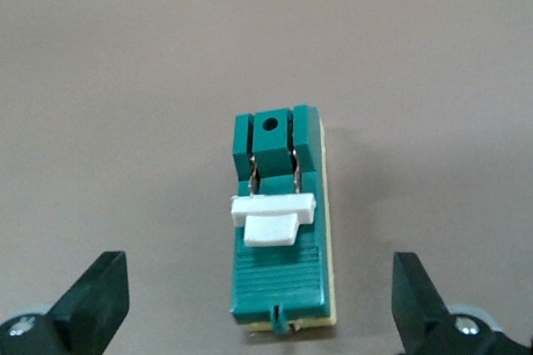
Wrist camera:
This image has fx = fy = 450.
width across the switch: 4.6 cm
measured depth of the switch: 20.4 cm
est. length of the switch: 10.9 cm
